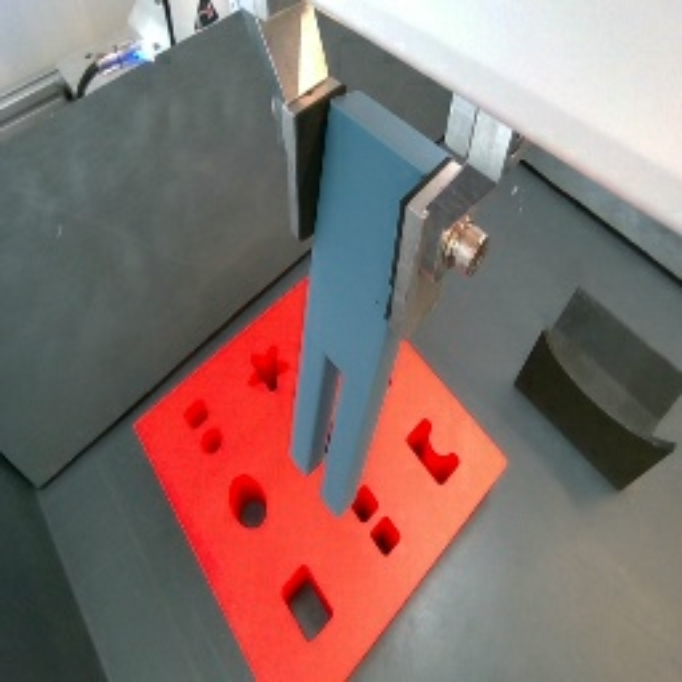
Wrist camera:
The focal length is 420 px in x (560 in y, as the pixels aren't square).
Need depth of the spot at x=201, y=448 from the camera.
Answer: around 352 millimetres
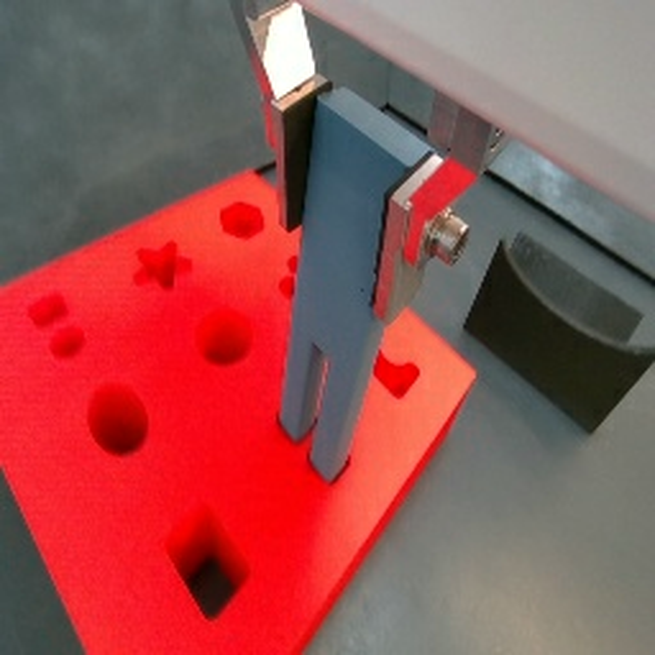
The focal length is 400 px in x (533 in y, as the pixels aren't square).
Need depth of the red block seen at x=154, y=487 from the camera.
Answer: around 189 millimetres
